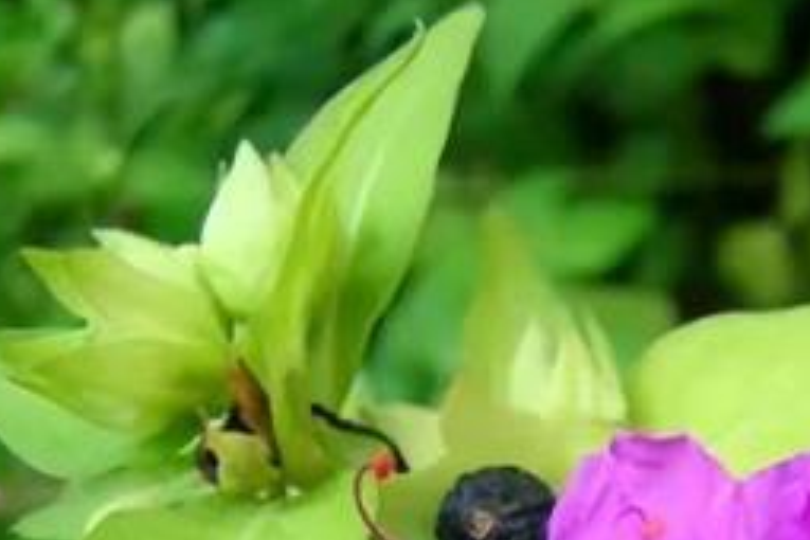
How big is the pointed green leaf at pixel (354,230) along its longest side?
approx. 3.2 cm
